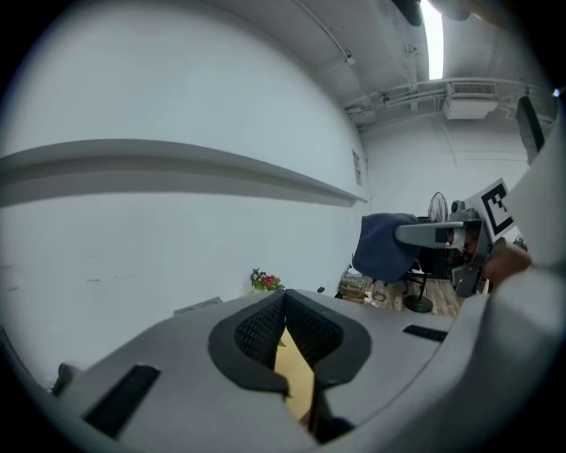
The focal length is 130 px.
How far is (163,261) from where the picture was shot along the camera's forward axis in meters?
0.46

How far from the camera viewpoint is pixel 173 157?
17.72 inches

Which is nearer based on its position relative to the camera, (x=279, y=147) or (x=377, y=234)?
(x=377, y=234)

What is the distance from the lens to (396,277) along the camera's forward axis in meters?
0.17

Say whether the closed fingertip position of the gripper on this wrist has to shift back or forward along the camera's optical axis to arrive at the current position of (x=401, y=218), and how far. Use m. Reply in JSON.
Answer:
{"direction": "forward", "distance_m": 0.063}

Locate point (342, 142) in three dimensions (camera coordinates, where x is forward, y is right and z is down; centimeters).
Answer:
(152.6, 78.2, -112.6)

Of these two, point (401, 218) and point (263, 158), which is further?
point (263, 158)

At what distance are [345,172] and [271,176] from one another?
1090 millimetres

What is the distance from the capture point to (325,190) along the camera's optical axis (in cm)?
144.3

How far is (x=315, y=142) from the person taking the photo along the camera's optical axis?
1014 millimetres

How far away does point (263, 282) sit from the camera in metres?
0.69

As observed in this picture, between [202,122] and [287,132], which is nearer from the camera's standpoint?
[202,122]

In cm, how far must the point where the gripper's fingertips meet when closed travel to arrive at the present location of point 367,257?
15.5

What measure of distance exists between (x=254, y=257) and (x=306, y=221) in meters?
0.59

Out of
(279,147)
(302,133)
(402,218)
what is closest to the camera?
(402,218)

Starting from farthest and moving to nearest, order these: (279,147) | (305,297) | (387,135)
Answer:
(387,135) > (279,147) > (305,297)

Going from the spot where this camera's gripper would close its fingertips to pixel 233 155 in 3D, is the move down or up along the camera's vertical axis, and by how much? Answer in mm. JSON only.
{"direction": "up", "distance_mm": 380}

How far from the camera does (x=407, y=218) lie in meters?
0.17

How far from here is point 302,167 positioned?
87.4 cm

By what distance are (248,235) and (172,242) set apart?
39.7cm

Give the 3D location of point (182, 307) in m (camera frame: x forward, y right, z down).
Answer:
(0.492, -0.489, 0.389)

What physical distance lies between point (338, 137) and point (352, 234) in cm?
146.5

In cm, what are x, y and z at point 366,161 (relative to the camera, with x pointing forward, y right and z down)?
(248.0, 180.6, -143.9)

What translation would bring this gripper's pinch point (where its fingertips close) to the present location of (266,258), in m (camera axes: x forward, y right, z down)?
(0.754, -0.124, 0.158)

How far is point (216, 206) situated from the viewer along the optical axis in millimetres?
635

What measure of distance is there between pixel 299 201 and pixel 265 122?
64.6 centimetres

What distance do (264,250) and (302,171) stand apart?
1.955 feet
